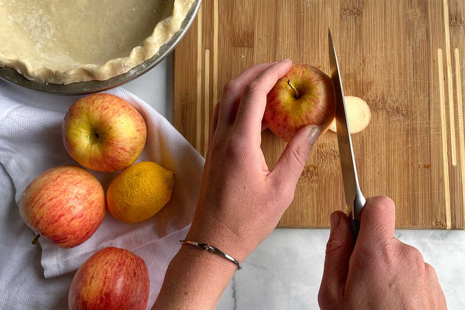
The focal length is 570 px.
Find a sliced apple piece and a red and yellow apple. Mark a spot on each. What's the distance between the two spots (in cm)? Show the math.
Sliced apple piece: pixel (355, 114), depth ≈ 53.7 cm
Red and yellow apple: pixel (64, 205), depth ≈ 49.2 cm
Offset in the image plane ≈ 27.6 cm
Depth offset = 53.7 - 49.2 = 4.5 cm
Straight-line distance = sqrt(offset in the image plane^2 + depth offset^2) = sqrt(27.6^2 + 4.5^2) = 28.0 cm
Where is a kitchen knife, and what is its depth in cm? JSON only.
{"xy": [346, 147], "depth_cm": 48.4}
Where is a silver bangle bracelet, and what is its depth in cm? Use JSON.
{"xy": [212, 251], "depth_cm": 45.0}
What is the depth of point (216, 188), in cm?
45.6
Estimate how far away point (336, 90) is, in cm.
48.3
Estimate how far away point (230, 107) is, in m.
0.483
